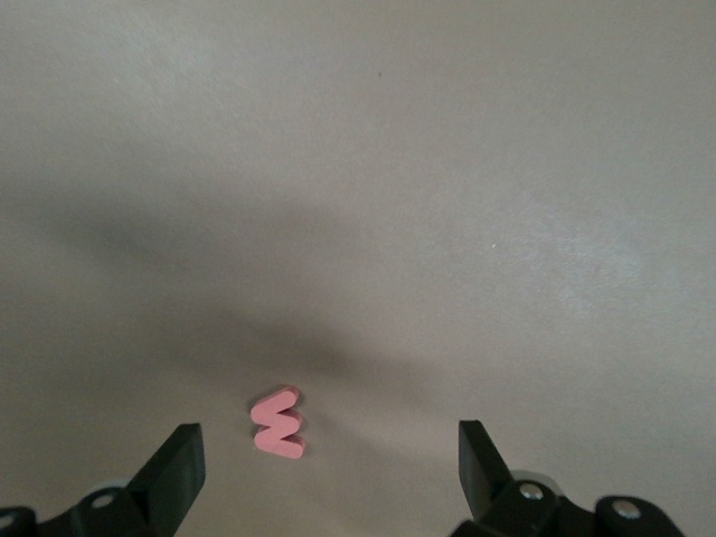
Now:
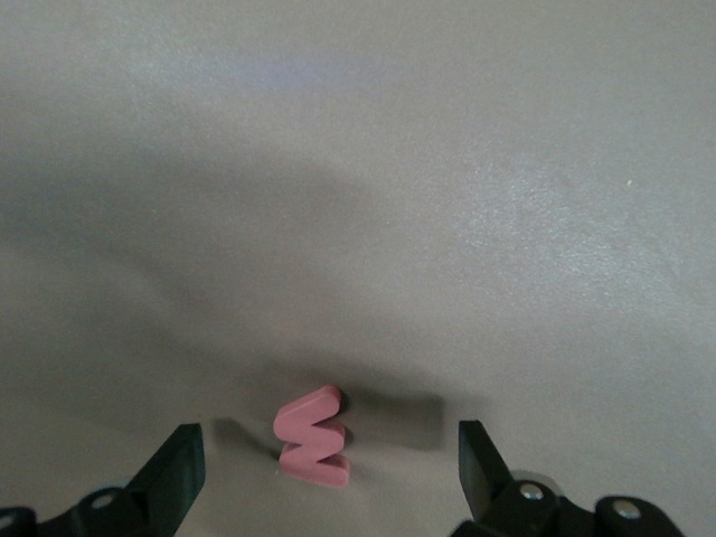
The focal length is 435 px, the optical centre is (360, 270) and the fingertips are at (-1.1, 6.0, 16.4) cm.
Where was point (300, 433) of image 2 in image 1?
[269, 419]
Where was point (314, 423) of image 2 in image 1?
[278, 411]
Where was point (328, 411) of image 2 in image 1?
[288, 403]
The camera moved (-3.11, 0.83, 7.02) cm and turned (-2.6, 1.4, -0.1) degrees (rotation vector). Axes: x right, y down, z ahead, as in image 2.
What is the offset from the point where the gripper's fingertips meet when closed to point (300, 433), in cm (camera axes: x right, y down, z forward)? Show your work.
Same point in image 1: (269, 419)
Lens distortion: small
Without the rotation = (269, 419) rotated by (2.6, -1.4, 0.1) degrees = (259, 398)
Disparity in x = 259 - 300 = -41 px
Pixels from centre = 259 - 360 = -101 px
Depth = (focal length * move right - pixels from centre * move ahead) / disparity = (435 * (-3.11) - (-101) * 7.02) / (-41) = (-1352.85 - (-709.02)) / (-41) = -643.83 / (-41) = 15.7 cm
Right of the camera = (x - centre x) * depth / focal length = (300 - 360) * 15.7 / 435 = -2.2 cm
Down from the camera = (y - centre y) * depth / focal length = (433 - 270) * 15.7 / 435 = 5.9 cm
From the fingertips = (right, down, depth) - fingertips = (-2.2, 5.9, 15.7) - (-1.1, 6.0, 16.4) = (-1.1, -0.1, -0.7) cm
Between the fingers? yes
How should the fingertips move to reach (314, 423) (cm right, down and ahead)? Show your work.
Same point in image 1: (278, 411)
Lens distortion: small
Without the rotation = (278, 411) rotated by (2.6, -1.4, 0.1) degrees = (268, 390)
Disparity in x = 268 - 314 = -46 px
Pixels from centre = 268 - 360 = -92 px
Depth = (focal length * move right - pixels from centre * move ahead) / disparity = (435 * (-3.11) - (-92) * 7.02) / (-46) = (-1352.85 - (-645.84)) / (-46) = -707.01 / (-46) = 15.4 cm
Right of the camera = (x - centre x) * depth / focal length = (314 - 360) * 15.4 / 435 = -1.6 cm
Down from the camera = (y - centre y) * depth / focal length = (423 - 270) * 15.4 / 435 = 5.4 cm
From the fingertips = (right, down, depth) - fingertips = (-1.6, 5.4, 15.4) - (-1.1, 6.0, 16.4) = (-0.5, -0.6, -1.0) cm
Between the fingers? yes
